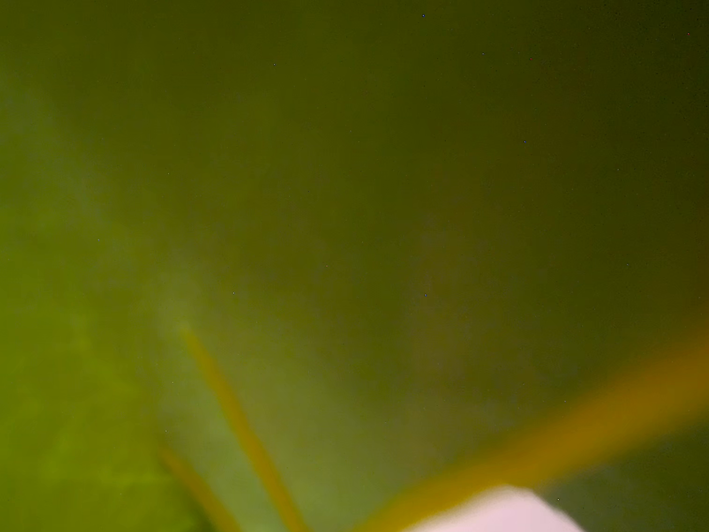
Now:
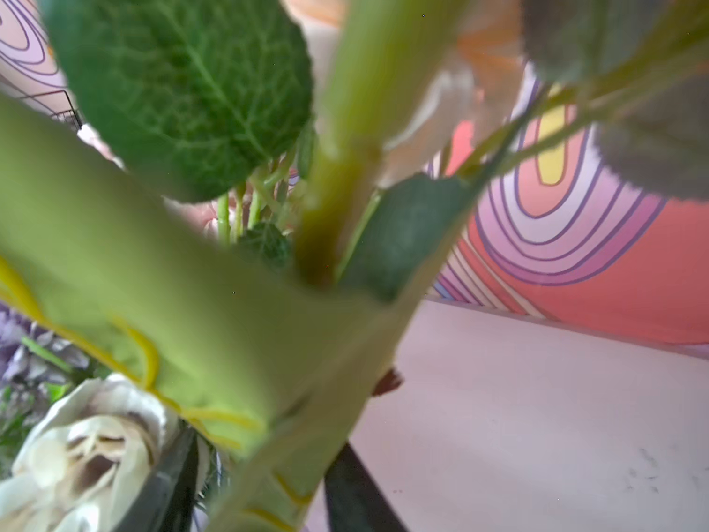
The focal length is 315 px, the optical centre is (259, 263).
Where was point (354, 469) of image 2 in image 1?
moved
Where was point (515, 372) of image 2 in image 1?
out of view
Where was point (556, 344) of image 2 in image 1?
out of view
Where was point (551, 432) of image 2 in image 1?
out of view
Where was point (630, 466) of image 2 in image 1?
out of view
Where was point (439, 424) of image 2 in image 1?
out of view
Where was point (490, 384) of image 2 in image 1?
out of view
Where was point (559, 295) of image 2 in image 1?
out of view
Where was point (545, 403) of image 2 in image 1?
out of view
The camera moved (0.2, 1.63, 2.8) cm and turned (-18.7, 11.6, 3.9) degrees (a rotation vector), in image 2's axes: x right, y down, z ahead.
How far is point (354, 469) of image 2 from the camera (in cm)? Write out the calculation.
Same point in image 1: it moved, so can't triangulate
Estimated depth ≈ 7.2 cm
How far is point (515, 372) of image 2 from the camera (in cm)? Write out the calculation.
Same point in image 1: out of view, so can't triangulate
Estimated depth ≈ 39.0 cm
